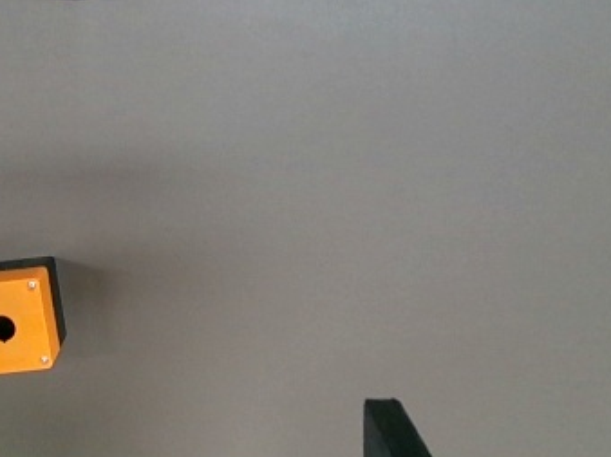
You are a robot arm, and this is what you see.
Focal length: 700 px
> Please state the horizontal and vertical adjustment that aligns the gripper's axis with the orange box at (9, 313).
To center the orange box at (9, 313) on the tool axis, the gripper moves 144 millimetres left and 113 millimetres down.
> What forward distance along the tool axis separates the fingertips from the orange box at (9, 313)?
Approximately 395 millimetres.
